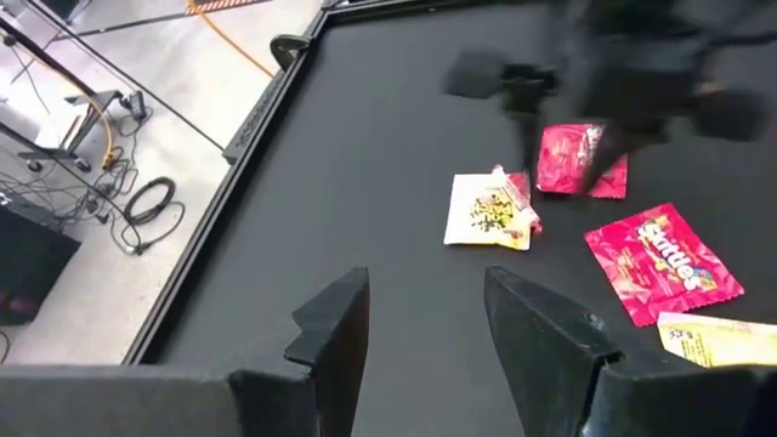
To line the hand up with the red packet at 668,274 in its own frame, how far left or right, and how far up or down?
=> Move the gripper 0.196m to the right and 0.081m down.
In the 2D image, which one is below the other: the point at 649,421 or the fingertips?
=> The point at 649,421 appears below the fingertips in the 2D image.
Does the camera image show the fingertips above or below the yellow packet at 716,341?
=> The fingertips appear above the yellow packet at 716,341 in the camera image.
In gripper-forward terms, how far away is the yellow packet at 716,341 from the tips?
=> Still 0.119m.
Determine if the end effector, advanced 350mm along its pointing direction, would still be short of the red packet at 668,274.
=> nope
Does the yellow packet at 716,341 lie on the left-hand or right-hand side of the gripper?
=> The yellow packet at 716,341? right.
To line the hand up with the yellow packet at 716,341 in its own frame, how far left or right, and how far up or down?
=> Shift 0.204m to the right and 0.106m down.
